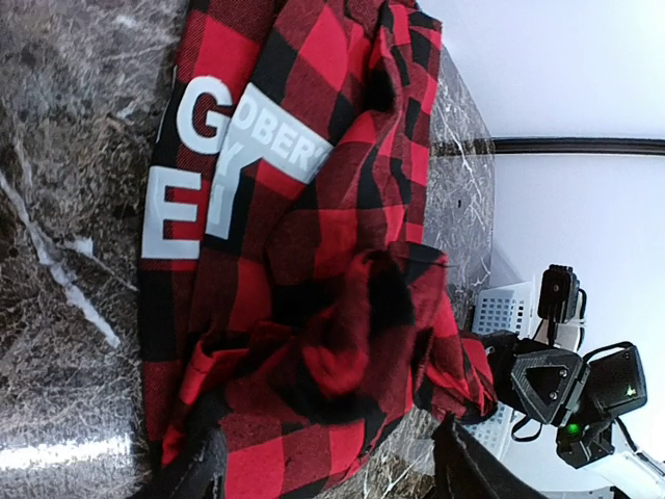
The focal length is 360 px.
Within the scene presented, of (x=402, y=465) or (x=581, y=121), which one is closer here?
(x=402, y=465)

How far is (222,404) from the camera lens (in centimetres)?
13.1

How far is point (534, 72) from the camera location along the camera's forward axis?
486mm

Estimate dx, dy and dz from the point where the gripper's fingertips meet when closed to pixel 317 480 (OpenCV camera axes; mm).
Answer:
(-6, 79, 84)

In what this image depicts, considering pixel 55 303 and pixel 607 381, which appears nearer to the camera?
pixel 55 303

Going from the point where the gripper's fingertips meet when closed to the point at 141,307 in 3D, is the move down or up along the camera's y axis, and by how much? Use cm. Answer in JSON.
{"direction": "up", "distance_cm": 3.1}

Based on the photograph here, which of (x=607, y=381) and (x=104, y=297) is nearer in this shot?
(x=104, y=297)

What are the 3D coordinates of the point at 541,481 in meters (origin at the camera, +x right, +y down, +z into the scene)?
(0.510, 0.538, 0.601)

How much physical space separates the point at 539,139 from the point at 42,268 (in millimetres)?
916

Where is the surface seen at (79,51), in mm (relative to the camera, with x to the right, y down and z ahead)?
(-93, -76, 99)

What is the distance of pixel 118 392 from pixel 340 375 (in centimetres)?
9.2

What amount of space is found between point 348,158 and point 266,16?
0.09m

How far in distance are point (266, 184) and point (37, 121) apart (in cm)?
10.7

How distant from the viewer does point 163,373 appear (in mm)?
134

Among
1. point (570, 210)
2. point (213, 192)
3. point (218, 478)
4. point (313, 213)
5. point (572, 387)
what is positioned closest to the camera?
point (218, 478)

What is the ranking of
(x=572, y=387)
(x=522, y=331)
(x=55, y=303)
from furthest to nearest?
(x=522, y=331), (x=572, y=387), (x=55, y=303)

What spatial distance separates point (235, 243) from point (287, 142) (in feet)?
0.20

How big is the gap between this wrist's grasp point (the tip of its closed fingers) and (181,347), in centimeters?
7.9

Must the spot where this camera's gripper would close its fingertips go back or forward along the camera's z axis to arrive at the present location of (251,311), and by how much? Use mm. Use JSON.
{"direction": "forward", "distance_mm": 73}

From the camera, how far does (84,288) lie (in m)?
0.11

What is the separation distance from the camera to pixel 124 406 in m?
0.12

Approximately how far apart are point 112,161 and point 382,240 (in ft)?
0.54

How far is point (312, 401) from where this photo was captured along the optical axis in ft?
0.43

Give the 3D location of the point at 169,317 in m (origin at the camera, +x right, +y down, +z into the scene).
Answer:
(-0.063, 0.027, 0.135)

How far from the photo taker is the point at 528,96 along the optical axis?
0.56 metres

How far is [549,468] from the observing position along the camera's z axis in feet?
1.97

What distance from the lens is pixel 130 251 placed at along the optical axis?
12.7 centimetres
